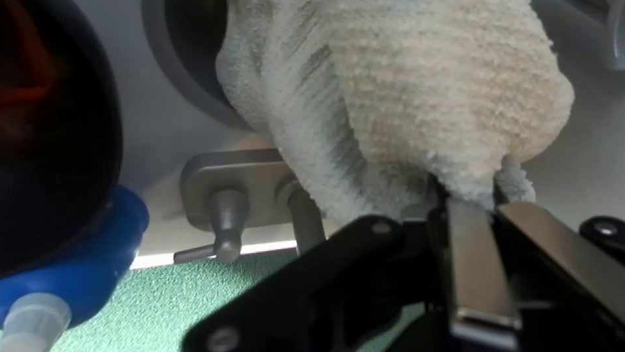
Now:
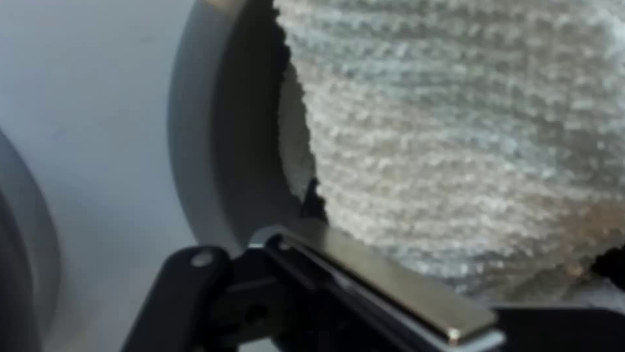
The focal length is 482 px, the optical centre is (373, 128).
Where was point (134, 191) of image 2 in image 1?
[120, 29]
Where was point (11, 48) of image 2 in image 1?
out of view
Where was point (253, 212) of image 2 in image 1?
[185, 44]
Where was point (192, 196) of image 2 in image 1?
[153, 34]
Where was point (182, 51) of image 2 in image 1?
out of view
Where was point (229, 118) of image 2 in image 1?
out of view
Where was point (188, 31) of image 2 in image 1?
out of view
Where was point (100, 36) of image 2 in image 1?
out of view
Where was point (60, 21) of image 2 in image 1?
out of view
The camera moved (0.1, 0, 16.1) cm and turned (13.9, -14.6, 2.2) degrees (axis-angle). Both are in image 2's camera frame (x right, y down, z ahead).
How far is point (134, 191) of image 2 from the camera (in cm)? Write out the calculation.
Same point in image 1: (120, 29)
Lens distortion: small
With the camera's turn undone = (120, 29) rotated by (-13.9, 14.6, -2.2) degrees = (263, 158)
Shift in x = 263 - 134 = 129 px
Pixels from centre = 263 - 373 = -110 px
Depth = (focal length * move right - pixels from centre * move ahead) / shift = (482 * 0.1 - (-110) * 16.1) / 129 = (48.2 - (-1771)) / 129 = 1819.2 / 129 = 14.1 cm
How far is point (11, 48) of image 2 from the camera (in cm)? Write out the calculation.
Same point in image 1: out of view, so can't triangulate
Depth by eye ~ 12.1 cm
